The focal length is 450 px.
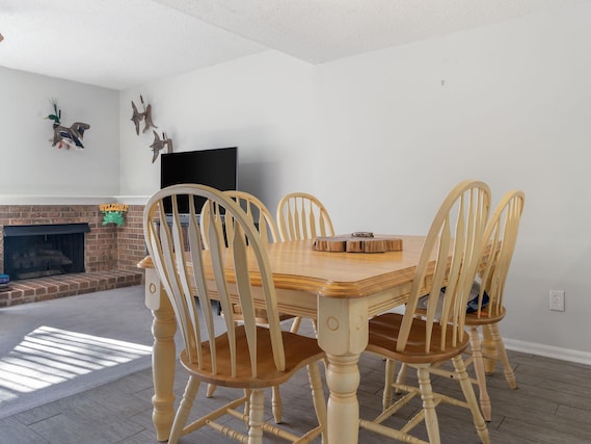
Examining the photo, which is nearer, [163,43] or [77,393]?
[77,393]

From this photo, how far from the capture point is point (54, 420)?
1920 millimetres

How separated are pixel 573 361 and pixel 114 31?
13.2 ft

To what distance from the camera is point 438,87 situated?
309 centimetres

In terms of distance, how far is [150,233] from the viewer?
55.1 inches

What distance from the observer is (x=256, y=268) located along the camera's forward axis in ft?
4.48

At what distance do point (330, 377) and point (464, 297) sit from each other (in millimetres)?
598

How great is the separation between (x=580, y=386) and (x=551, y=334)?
1.67ft

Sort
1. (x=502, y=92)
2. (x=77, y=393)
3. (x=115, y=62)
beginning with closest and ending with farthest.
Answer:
(x=77, y=393), (x=502, y=92), (x=115, y=62)

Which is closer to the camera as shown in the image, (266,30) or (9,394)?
(9,394)

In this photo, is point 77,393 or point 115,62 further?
point 115,62

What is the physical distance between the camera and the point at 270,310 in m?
1.19

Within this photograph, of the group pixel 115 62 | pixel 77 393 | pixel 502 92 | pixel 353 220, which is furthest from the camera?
pixel 115 62

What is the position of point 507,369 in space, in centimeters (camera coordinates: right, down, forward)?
(104, 73, 219)

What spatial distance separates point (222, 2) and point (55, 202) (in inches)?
135

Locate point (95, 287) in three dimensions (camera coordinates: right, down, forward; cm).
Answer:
(-212, 69, 482)

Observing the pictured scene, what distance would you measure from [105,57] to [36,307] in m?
2.41

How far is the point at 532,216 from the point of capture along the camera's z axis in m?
2.75

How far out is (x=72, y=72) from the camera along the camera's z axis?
4.85 meters

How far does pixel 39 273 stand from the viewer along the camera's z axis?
5058 millimetres

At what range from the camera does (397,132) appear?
3296 millimetres

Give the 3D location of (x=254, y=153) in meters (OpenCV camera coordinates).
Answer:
(-0.38, -0.64, 4.22)

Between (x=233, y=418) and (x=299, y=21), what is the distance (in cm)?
230
